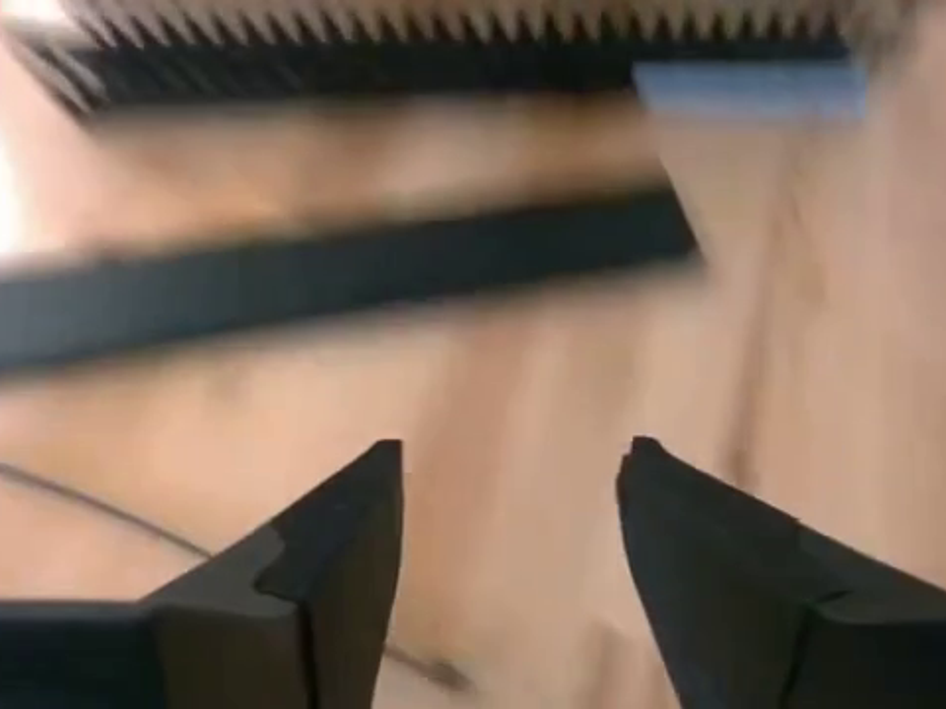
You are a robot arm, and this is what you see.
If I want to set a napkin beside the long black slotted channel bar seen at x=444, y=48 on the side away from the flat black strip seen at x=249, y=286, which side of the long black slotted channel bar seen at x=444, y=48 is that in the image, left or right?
Right.
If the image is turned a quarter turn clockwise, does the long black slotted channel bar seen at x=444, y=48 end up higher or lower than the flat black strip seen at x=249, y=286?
Lower.
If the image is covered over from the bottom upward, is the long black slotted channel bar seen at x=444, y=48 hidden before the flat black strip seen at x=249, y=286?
No.
